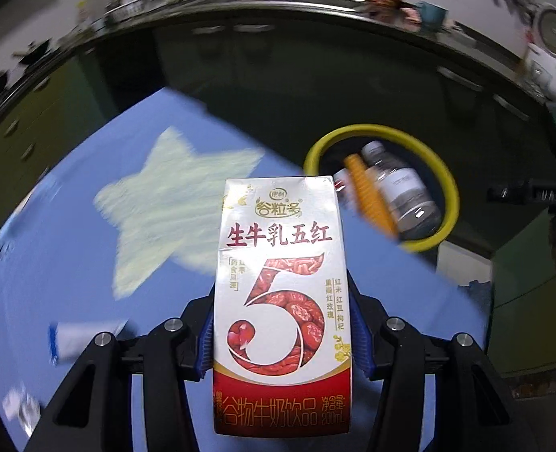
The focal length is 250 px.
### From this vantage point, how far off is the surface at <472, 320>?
Its depth is about 18 cm.

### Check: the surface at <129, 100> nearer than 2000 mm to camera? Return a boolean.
True

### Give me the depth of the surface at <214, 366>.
8 cm.

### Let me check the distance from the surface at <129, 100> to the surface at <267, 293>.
Around 161 cm.

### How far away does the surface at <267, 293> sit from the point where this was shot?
The surface at <267, 293> sits about 9 cm away.

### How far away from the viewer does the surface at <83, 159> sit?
It's 29 cm away.

